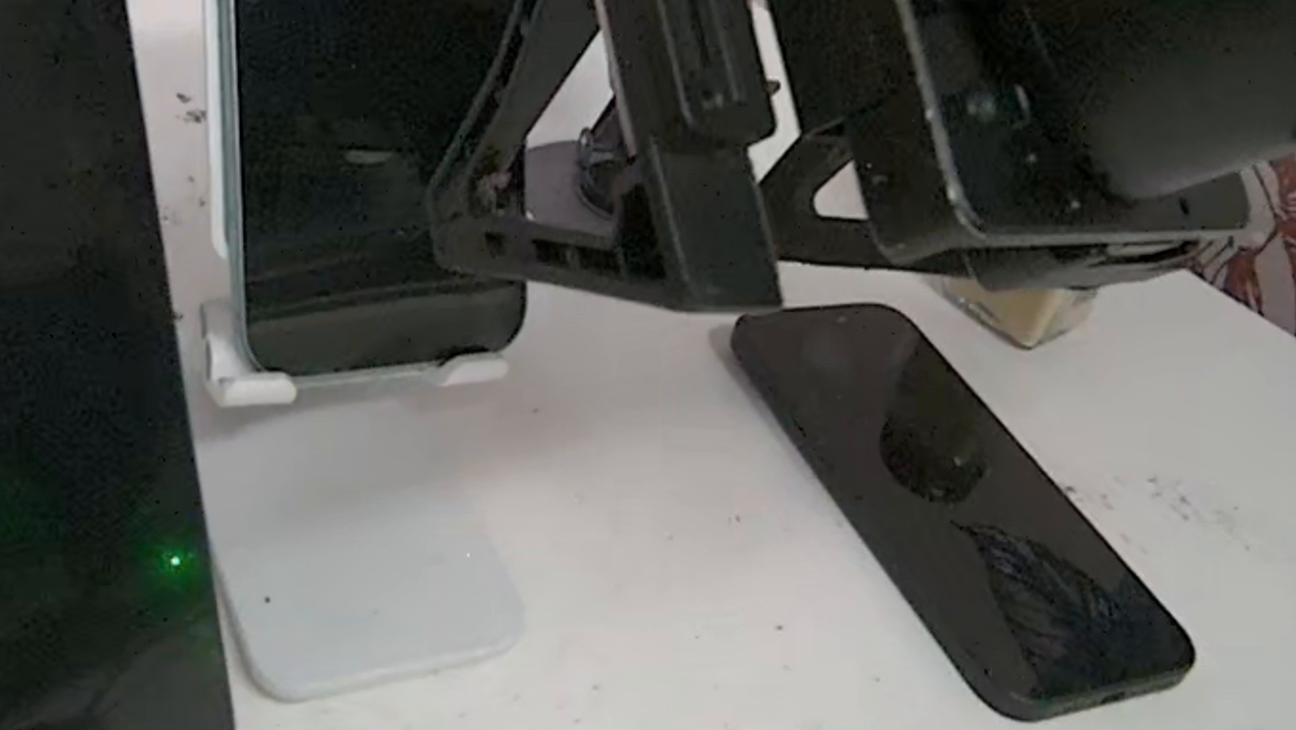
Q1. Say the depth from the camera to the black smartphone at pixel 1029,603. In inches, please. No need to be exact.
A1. 14

